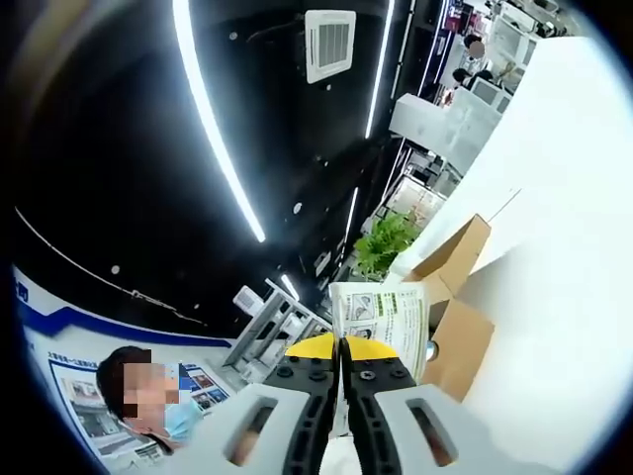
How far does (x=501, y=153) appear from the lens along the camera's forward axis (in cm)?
47.8

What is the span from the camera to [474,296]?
33.7 centimetres

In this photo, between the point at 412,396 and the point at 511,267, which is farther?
the point at 511,267

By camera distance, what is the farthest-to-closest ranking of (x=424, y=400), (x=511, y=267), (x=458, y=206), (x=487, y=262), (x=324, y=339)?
(x=458, y=206) > (x=487, y=262) > (x=511, y=267) > (x=324, y=339) > (x=424, y=400)

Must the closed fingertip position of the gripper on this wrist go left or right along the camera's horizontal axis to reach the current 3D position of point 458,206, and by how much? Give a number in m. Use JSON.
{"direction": "right", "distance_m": 0.557}

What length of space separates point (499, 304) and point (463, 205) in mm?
627

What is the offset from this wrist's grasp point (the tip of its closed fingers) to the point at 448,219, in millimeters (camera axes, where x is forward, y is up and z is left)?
(759, 163, -539)

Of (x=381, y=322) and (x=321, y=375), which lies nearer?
(x=321, y=375)

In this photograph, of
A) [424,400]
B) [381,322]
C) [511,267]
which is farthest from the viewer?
[511,267]

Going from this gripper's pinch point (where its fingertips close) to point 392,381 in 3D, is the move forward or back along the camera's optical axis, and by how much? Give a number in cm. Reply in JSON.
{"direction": "back", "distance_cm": 6.6}

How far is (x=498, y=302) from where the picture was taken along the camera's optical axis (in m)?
0.243

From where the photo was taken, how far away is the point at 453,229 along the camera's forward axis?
2.394 feet

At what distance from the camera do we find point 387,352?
8.1cm

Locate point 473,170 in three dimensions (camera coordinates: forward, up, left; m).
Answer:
(0.796, 0.341, -0.673)

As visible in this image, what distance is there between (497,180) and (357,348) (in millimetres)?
652

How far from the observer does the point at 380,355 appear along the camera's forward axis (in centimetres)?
7.9

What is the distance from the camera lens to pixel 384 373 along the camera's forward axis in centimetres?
6.7

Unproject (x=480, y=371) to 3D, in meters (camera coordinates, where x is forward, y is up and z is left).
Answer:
(0.189, -0.177, -0.200)

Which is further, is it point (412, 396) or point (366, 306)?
point (366, 306)

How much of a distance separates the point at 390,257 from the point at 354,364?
63.7 cm

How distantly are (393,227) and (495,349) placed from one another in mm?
493

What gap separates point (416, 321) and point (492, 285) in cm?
28.7

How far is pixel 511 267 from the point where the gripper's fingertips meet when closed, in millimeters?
312

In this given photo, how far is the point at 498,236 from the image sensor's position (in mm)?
345

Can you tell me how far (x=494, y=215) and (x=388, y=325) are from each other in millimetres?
484

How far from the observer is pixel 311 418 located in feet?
0.151

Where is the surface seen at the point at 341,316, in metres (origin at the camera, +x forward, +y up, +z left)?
(0.112, -0.042, -0.005)
